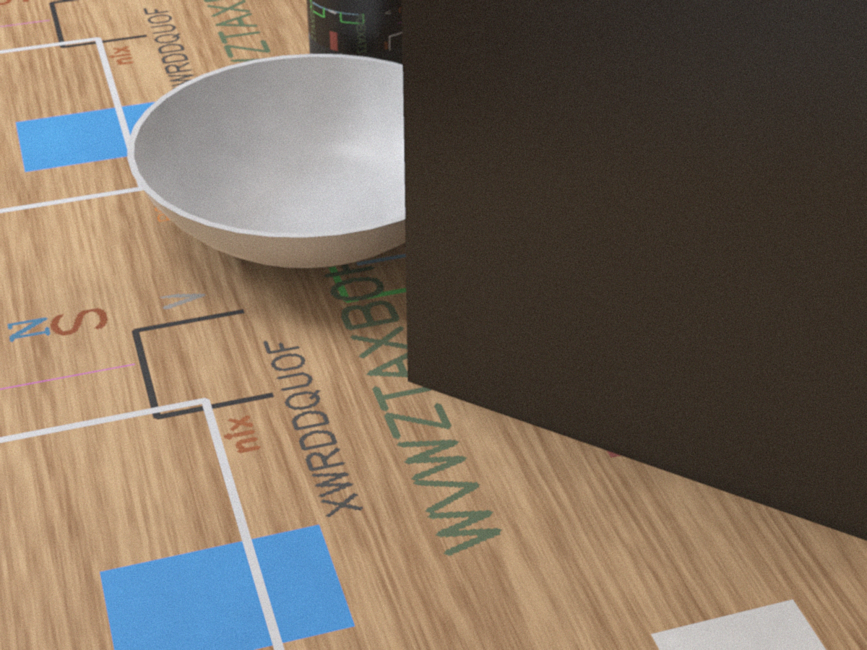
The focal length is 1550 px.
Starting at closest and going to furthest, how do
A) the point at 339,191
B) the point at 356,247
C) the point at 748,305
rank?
the point at 748,305 → the point at 356,247 → the point at 339,191

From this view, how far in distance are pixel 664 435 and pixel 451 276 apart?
10.3cm

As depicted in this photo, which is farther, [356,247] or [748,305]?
[356,247]

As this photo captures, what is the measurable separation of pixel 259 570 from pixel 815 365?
0.697ft

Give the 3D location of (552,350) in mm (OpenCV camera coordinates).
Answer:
(46, 10, 603)

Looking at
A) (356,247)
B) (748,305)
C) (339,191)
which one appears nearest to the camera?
(748,305)

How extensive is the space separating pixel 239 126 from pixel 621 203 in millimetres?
291

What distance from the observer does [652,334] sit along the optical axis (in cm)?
57.4

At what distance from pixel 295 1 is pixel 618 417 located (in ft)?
1.441

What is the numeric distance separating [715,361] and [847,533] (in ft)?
0.275

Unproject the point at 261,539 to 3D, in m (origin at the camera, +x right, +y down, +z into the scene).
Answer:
(-0.064, 0.080, 0.579)

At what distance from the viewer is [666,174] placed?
53.3 centimetres

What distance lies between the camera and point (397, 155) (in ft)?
2.545

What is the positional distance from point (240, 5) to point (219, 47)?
5.5 centimetres

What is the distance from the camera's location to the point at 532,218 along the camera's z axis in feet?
1.877

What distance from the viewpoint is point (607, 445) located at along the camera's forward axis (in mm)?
616

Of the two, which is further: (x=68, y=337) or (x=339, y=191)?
(x=339, y=191)

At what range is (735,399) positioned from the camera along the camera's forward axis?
572 millimetres

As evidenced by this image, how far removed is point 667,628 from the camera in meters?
0.544

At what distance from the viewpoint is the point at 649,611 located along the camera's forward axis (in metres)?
0.550

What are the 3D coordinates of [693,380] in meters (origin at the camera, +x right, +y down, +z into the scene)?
(0.097, 0.021, 0.576)

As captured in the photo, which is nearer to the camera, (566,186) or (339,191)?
(566,186)

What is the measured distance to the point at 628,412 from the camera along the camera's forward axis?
0.601 meters
